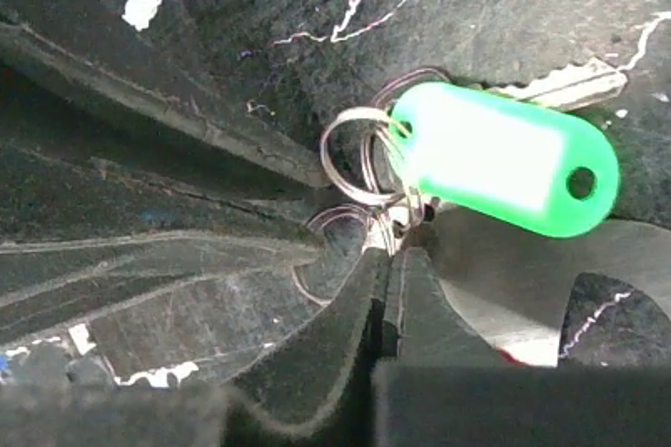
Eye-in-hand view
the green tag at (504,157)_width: 0.9 inches
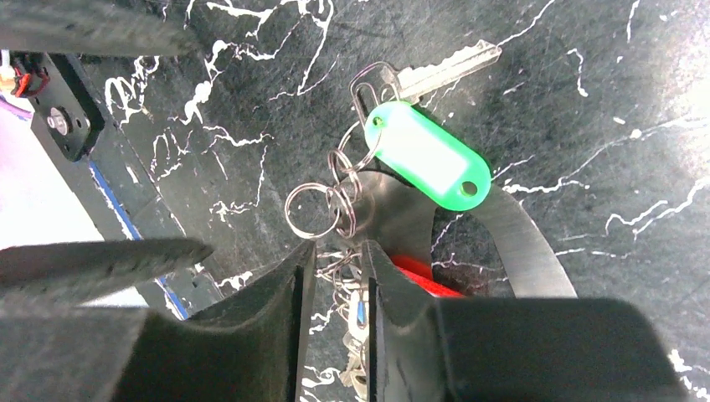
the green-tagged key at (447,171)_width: 0.9 inches
